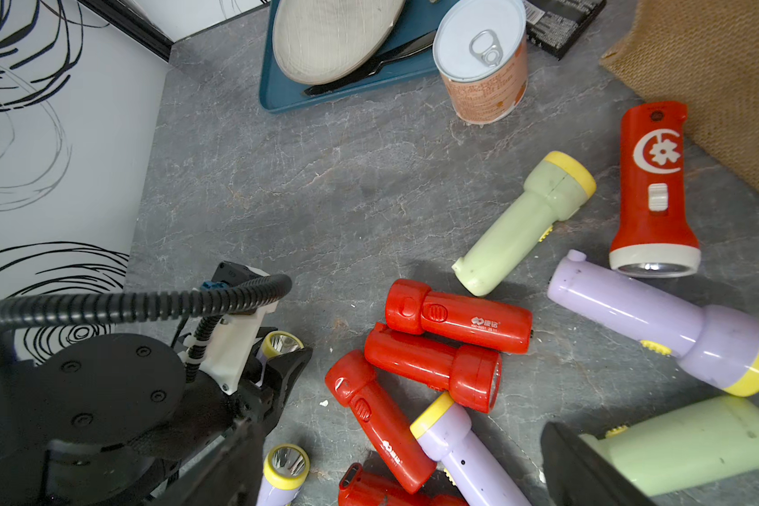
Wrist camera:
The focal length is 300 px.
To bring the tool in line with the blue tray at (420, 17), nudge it right.
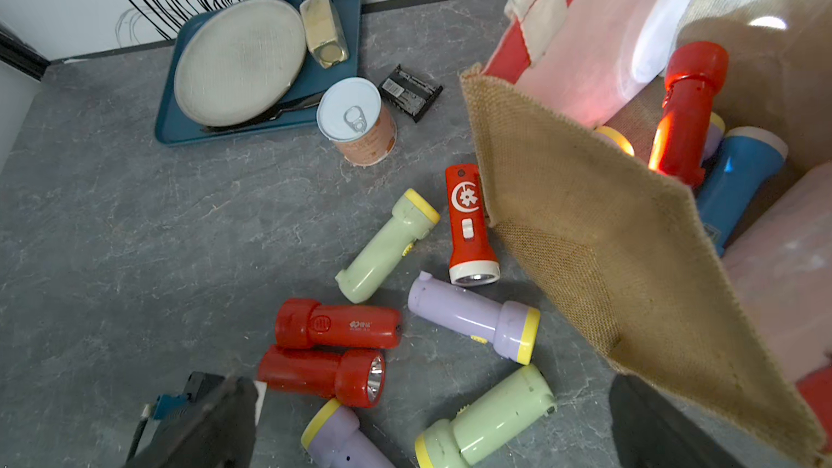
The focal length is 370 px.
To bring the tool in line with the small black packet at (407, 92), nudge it left.
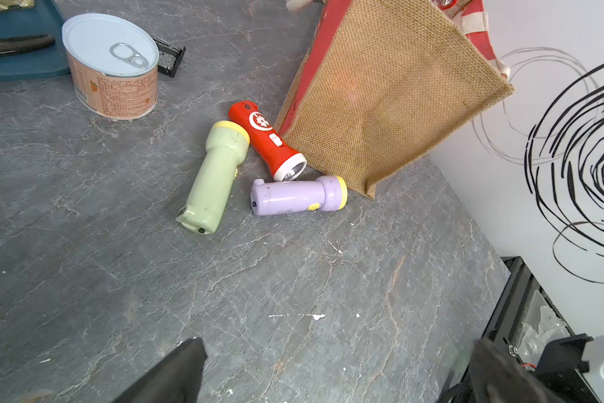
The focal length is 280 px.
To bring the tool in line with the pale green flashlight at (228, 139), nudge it left.
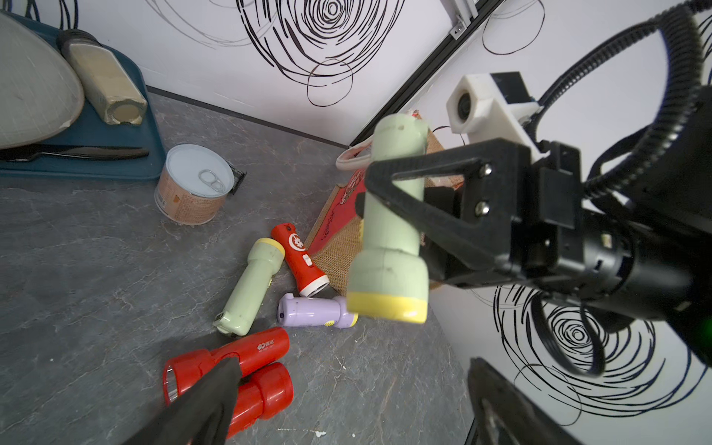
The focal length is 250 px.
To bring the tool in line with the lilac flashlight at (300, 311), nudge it left.
